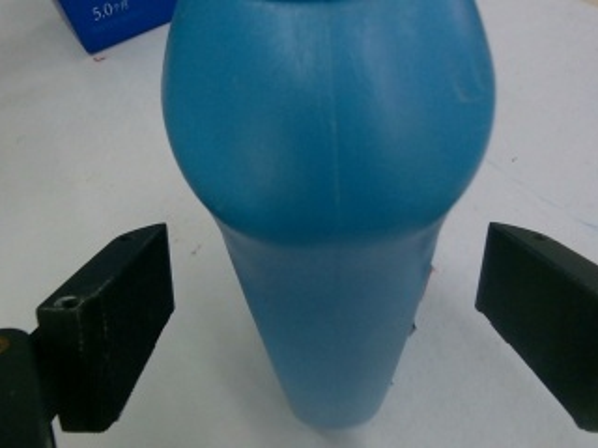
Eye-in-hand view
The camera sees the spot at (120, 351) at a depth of 7.3 centimeters.
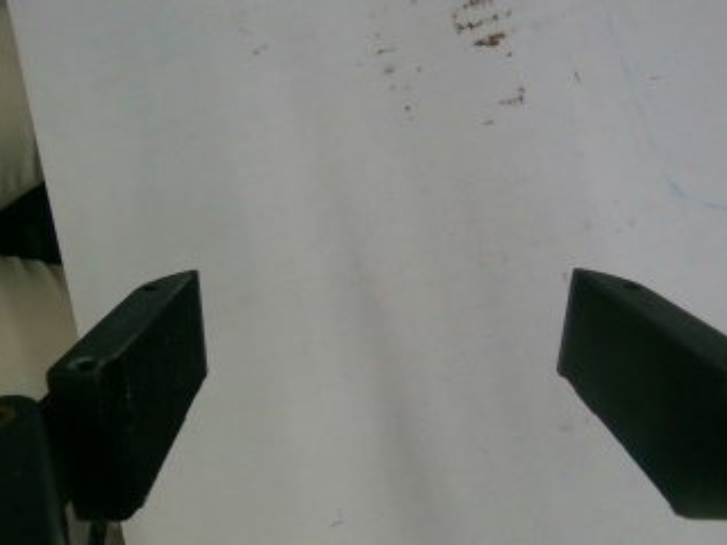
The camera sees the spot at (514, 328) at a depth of 23.8 centimeters.
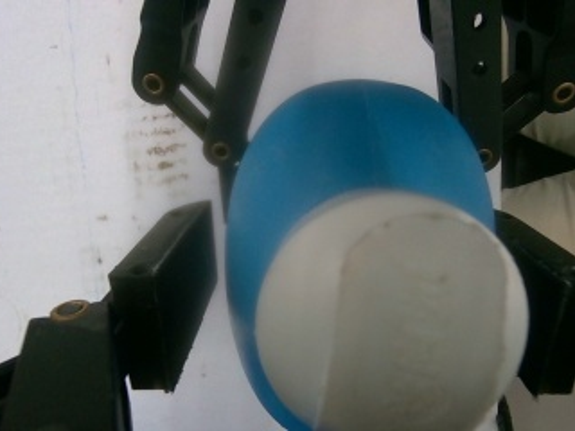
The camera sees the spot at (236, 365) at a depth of 29.3 centimeters.
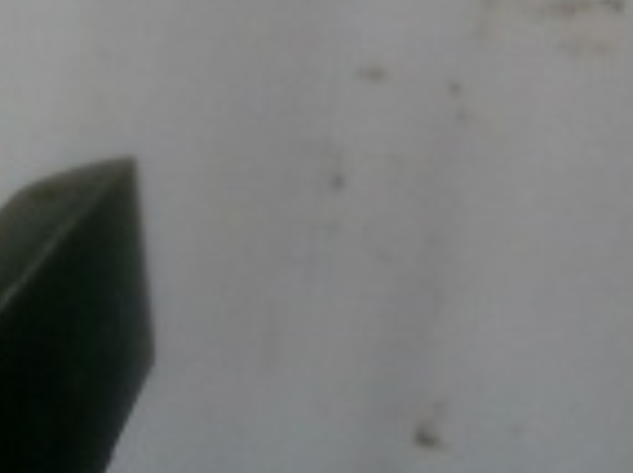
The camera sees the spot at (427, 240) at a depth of 26.6 centimeters.
